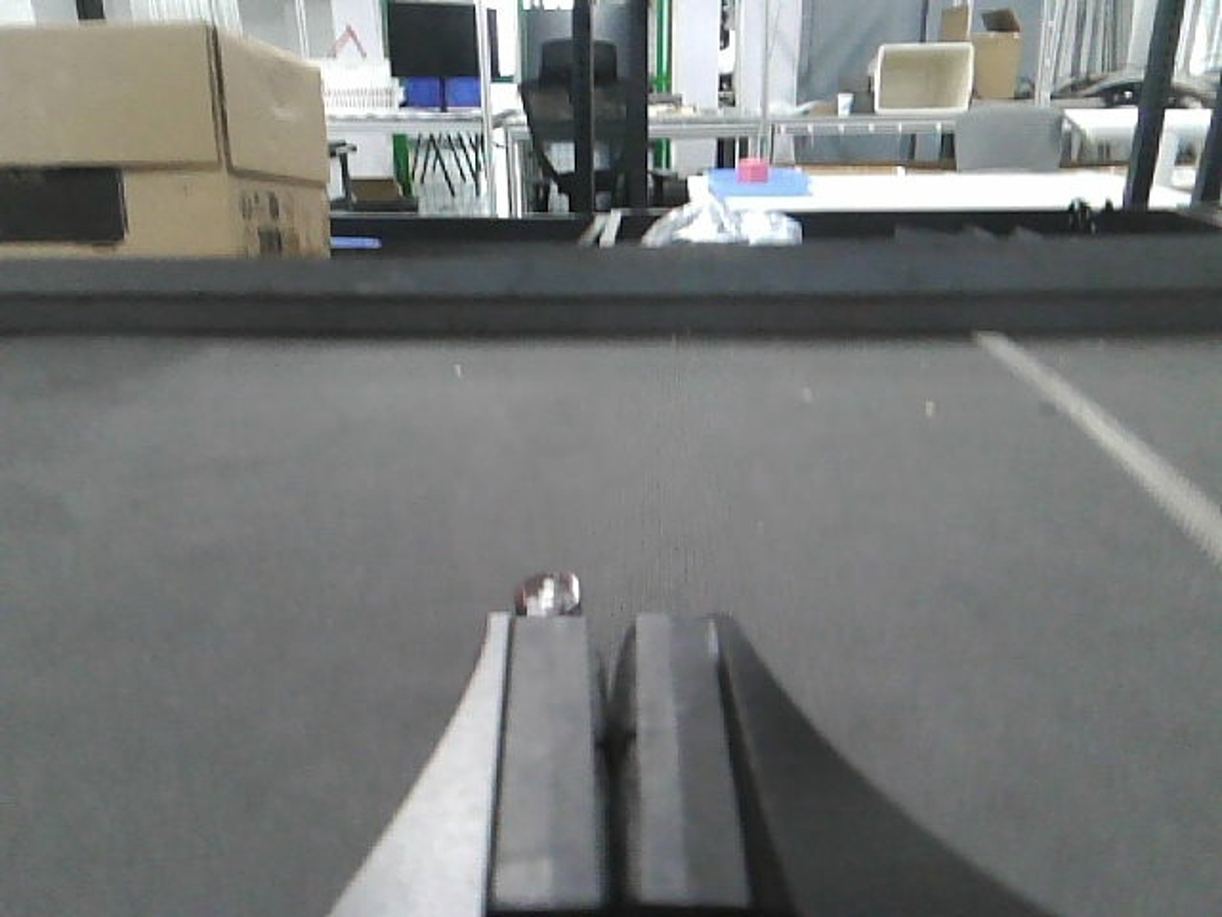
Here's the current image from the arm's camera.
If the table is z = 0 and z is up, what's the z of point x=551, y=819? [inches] Its height is 7.3 inches.
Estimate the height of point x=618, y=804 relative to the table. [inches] Its height is 7.3 inches.
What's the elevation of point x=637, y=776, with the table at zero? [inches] Its height is 7.3 inches.
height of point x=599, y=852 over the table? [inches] Its height is 7.3 inches.
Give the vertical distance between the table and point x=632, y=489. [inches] Its height is 0.0 inches.
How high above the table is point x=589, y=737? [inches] It's 7.3 inches up.
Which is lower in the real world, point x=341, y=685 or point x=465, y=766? Point x=341, y=685 is lower.
